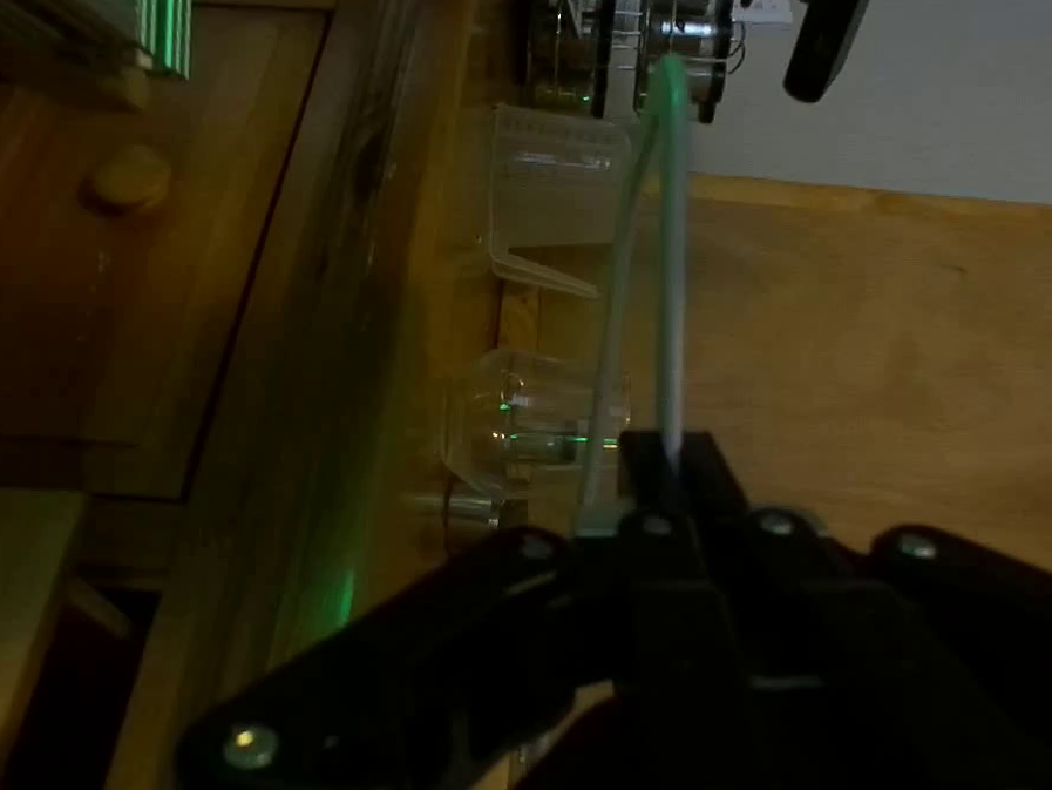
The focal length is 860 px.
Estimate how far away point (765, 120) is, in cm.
107.4
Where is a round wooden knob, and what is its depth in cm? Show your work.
Position in the image: (130, 179)
Edge pixels: (102, 206), (163, 157)
Size in the image = √((163 - 102)² + (206 - 157)²) = 78 px
Real size ≈ 4.5 cm
Depth = focal length · real size / size in the image = 860 · 4.5 / 78 = 49.6 cm
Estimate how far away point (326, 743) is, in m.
0.09
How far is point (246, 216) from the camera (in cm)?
51.5
